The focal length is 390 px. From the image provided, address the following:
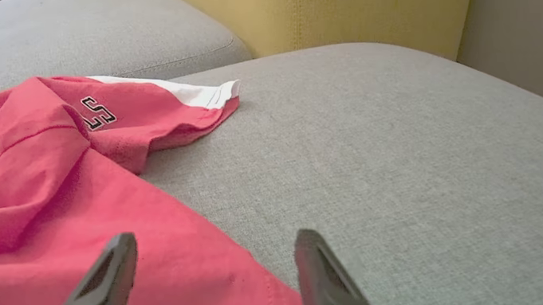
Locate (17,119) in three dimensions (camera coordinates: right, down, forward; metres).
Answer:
(-0.130, -0.018, 0.190)

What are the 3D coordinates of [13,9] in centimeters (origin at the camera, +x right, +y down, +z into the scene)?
(-66.4, -37.5, 98.2)

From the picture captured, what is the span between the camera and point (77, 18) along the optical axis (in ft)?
2.421

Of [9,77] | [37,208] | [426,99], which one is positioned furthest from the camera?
[9,77]

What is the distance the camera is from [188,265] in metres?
0.147

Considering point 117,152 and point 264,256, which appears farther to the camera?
point 117,152

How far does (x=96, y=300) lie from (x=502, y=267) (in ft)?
0.569

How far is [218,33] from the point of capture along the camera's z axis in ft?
2.216

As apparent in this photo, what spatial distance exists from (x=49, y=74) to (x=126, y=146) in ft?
1.381

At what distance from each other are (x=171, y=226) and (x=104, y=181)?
0.047 m

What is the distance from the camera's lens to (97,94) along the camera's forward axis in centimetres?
28.0

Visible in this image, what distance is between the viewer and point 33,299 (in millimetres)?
133

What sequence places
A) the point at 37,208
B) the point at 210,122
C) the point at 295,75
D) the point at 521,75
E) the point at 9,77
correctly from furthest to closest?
1. the point at 521,75
2. the point at 9,77
3. the point at 295,75
4. the point at 210,122
5. the point at 37,208

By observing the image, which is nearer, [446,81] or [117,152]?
[117,152]

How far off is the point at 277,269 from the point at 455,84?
0.249 metres

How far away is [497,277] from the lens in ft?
0.579

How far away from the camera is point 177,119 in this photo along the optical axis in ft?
0.975

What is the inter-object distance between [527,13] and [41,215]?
0.656 m

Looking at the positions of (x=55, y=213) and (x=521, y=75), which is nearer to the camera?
(x=55, y=213)

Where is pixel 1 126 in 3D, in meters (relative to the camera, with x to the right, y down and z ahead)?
(-0.156, -0.017, 0.211)

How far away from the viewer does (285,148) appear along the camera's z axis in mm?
261

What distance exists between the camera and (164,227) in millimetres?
163
